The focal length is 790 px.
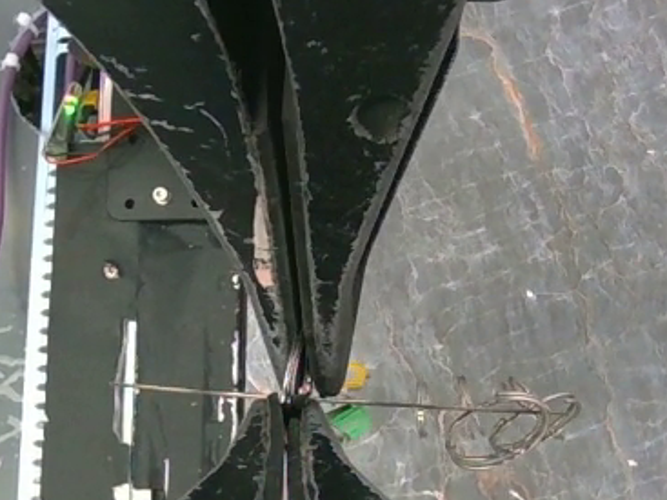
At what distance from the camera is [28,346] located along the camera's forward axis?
451 mm

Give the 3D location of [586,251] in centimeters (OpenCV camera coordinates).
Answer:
(14.0, 0.2, 44.7)

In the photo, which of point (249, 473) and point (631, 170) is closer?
point (249, 473)

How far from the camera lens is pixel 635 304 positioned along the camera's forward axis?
1.441ft

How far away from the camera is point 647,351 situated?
1.420ft

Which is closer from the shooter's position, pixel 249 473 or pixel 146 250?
pixel 249 473

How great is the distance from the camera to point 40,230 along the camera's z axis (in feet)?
1.532

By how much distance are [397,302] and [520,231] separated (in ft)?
0.264

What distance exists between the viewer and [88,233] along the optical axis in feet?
1.519

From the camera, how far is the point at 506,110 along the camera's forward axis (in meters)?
0.469

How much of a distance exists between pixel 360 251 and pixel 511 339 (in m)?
0.324

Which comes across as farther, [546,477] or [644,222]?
[644,222]

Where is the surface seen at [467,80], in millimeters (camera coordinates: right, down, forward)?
(78, -97, 475)

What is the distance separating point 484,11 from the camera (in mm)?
484

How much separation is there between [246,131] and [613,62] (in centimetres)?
40.9

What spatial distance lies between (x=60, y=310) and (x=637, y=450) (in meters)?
0.334

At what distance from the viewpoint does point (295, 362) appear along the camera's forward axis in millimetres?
153

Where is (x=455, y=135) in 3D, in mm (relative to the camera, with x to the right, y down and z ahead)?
(70, -65, 468)

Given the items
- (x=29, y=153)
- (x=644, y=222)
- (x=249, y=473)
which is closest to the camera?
(x=249, y=473)

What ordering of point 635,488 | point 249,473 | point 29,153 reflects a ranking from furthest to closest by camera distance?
point 29,153, point 635,488, point 249,473

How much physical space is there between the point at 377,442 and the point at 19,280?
0.232 meters

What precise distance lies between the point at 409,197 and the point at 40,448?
258 millimetres

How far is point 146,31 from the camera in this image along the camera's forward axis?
92 millimetres
